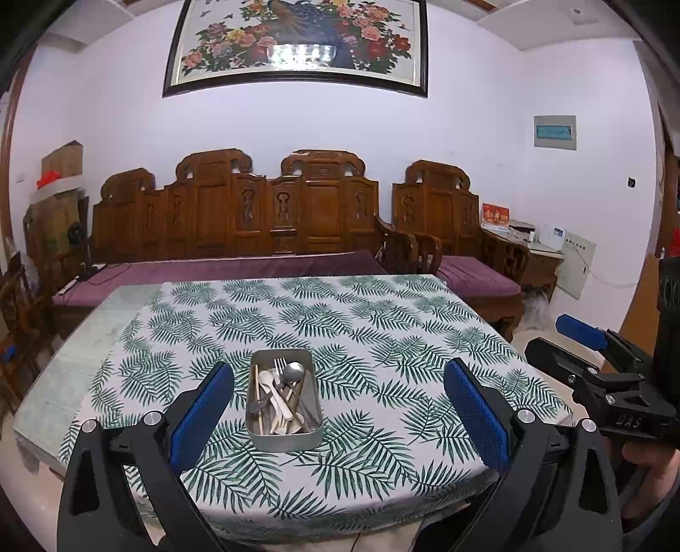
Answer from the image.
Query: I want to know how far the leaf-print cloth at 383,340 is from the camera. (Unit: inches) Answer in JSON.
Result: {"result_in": 25.6}
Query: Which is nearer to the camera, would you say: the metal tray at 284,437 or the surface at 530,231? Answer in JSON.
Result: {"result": "metal tray at 284,437"}
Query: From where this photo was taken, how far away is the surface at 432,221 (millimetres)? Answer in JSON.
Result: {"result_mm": 1679}
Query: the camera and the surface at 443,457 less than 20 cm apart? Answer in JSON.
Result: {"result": false}
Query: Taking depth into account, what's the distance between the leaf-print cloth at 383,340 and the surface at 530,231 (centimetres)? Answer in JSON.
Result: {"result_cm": 185.6}
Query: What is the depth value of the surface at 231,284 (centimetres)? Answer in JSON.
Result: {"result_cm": 89.1}
